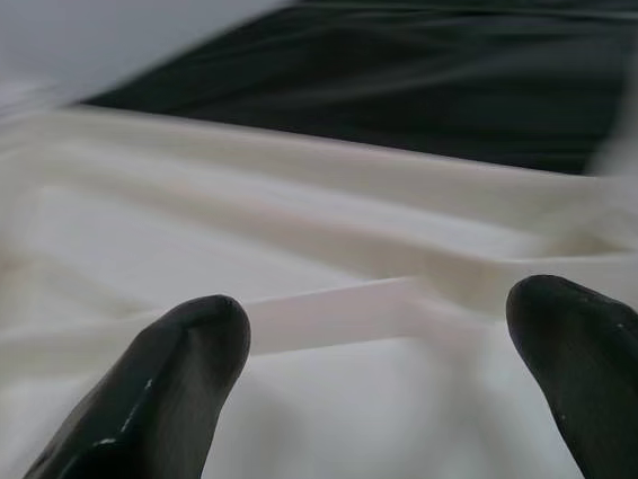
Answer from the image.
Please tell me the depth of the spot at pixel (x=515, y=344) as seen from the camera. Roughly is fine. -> The camera is 4 in from the spot at pixel (x=515, y=344).
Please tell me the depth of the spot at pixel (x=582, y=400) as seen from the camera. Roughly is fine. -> The camera is 3 in from the spot at pixel (x=582, y=400).
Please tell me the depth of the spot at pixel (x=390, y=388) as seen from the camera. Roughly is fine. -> The camera is 6 in from the spot at pixel (x=390, y=388).
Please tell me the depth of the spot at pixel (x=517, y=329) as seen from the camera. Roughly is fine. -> The camera is 4 in from the spot at pixel (x=517, y=329).
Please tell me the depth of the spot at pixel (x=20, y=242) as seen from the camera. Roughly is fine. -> The camera is 11 in from the spot at pixel (x=20, y=242).
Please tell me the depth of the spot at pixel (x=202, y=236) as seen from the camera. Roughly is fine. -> The camera is 9 in from the spot at pixel (x=202, y=236).
